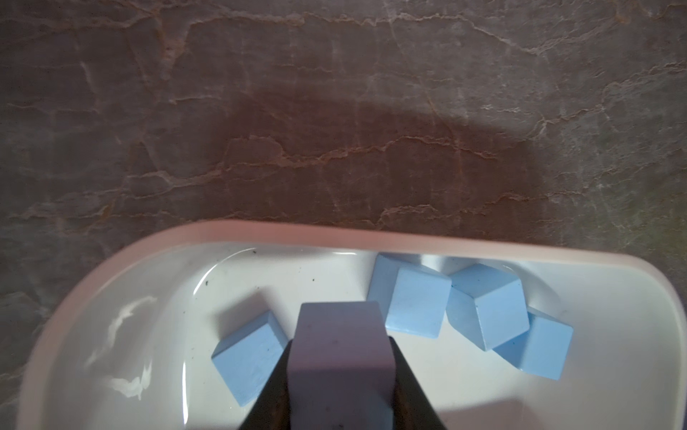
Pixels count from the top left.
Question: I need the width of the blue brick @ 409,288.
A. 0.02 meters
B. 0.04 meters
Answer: B.

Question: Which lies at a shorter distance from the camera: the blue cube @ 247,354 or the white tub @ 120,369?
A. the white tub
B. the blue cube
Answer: A.

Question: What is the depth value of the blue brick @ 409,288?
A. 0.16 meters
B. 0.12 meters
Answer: B.

